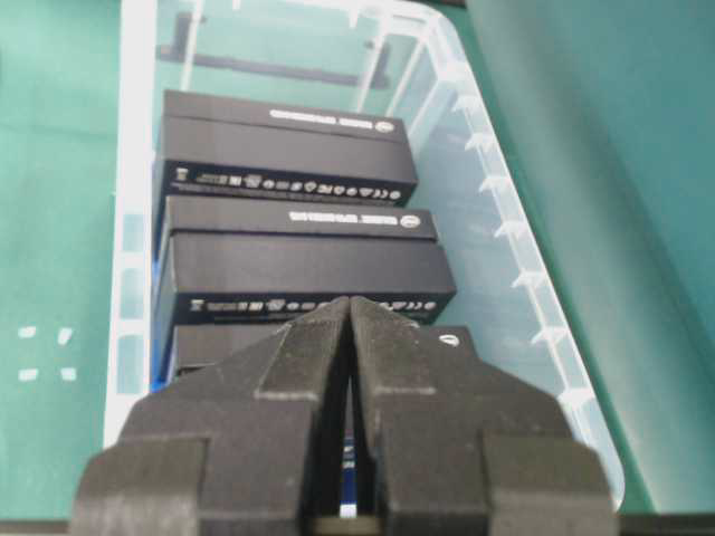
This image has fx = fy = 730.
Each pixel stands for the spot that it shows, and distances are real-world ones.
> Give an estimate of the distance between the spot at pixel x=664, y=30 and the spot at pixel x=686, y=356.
0.242 metres.
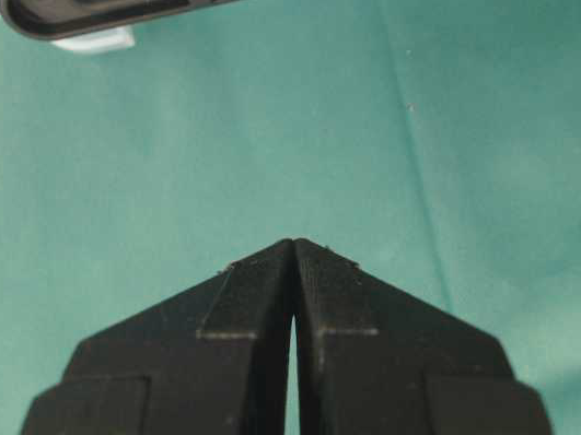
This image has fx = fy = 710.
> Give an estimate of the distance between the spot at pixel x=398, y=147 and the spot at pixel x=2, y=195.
0.204 metres.
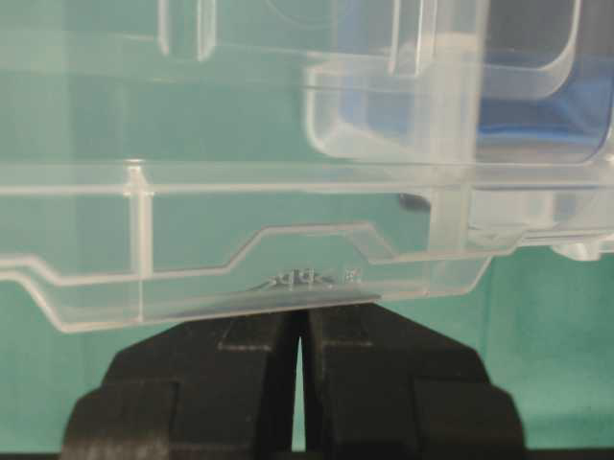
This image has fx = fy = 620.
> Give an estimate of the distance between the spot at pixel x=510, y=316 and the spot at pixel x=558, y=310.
0.035 metres.
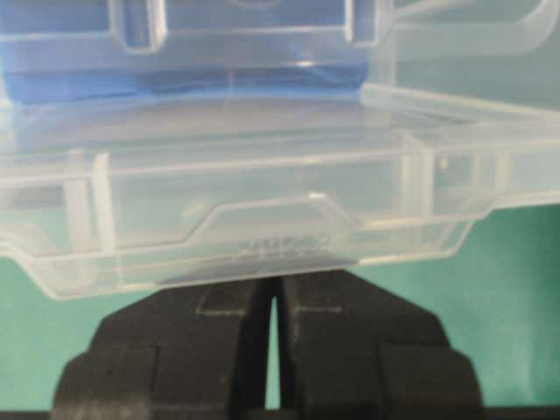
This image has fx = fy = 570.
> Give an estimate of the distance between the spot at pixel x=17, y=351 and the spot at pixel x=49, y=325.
0.021 metres.
